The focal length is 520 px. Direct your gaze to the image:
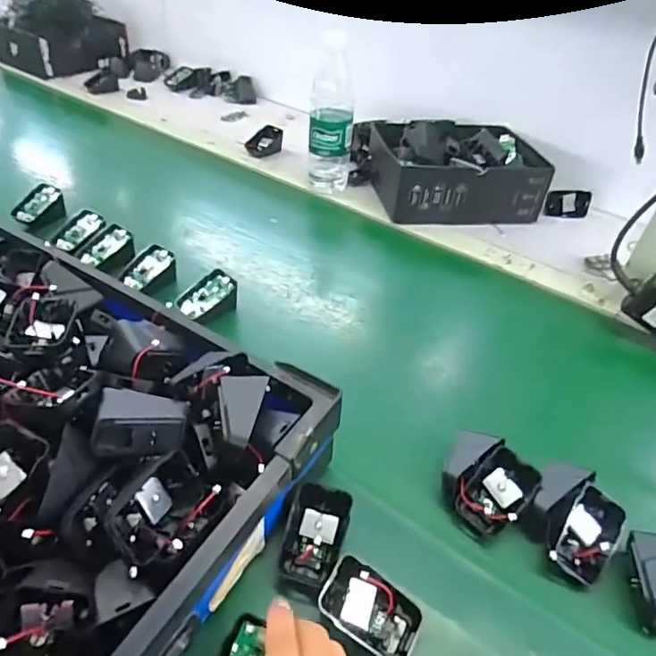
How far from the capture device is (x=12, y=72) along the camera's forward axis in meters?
1.199

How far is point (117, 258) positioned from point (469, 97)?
801mm

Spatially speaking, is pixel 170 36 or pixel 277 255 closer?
pixel 277 255

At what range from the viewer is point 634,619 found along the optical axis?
0.388 metres

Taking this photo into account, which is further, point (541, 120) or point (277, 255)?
point (541, 120)

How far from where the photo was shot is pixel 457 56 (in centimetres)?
105.0

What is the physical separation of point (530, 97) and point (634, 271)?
1.806 feet

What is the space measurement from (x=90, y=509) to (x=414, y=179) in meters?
0.590

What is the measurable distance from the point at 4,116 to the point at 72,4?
0.673m

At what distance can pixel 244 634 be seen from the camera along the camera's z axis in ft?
1.077

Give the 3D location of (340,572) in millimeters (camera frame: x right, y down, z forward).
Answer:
(9, 171, 360)

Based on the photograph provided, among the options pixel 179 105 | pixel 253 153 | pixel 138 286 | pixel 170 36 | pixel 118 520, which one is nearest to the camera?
pixel 118 520

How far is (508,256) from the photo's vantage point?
731mm

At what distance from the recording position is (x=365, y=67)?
1137 mm

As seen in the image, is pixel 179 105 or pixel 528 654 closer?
pixel 528 654

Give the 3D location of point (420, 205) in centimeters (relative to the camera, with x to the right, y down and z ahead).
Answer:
(13.6, -18.1, 75.9)

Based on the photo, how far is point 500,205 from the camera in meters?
0.788

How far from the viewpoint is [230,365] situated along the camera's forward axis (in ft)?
1.377

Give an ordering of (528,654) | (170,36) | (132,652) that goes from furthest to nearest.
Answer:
(170,36), (528,654), (132,652)

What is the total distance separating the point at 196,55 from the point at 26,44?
37.7 centimetres

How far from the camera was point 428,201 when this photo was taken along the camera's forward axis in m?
0.758

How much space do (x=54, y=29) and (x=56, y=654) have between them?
4.382ft

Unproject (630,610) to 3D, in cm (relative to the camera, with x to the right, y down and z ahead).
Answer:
(23.0, 21.5, 39.2)
